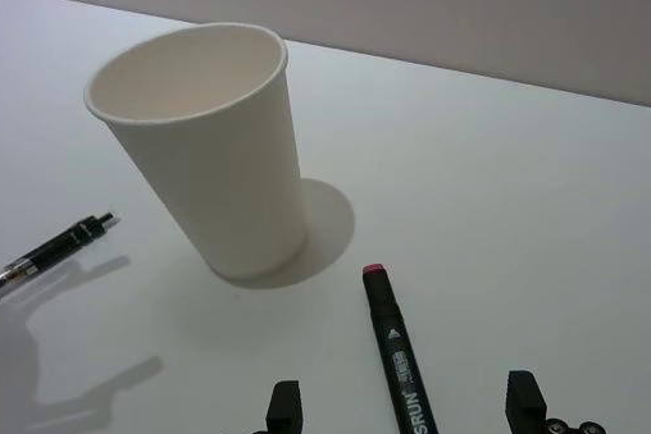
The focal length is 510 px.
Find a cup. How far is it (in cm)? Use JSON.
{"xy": [217, 154], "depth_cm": 22.0}
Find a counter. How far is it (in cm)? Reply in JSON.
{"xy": [600, 231], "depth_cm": 30.3}
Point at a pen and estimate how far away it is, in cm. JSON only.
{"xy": [392, 333], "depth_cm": 24.7}
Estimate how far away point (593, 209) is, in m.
0.315
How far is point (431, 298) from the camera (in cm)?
28.2
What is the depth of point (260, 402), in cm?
24.7
